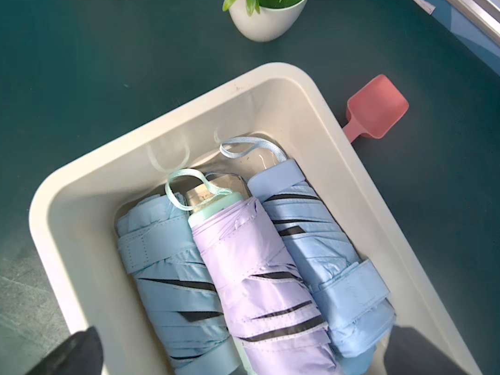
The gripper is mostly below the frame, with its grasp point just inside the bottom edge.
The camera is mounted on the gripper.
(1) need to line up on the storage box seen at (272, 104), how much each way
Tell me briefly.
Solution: Approximately 2.3cm to the right and 1.8cm up.
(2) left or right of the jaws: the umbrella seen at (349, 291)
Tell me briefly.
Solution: Right, I think.
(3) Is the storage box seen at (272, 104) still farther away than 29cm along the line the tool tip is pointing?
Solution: no
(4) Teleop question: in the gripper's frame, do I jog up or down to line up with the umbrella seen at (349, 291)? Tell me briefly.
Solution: You'd move down.
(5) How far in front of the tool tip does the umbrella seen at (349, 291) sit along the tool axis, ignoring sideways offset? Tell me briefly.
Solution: Around 12.4cm to go.
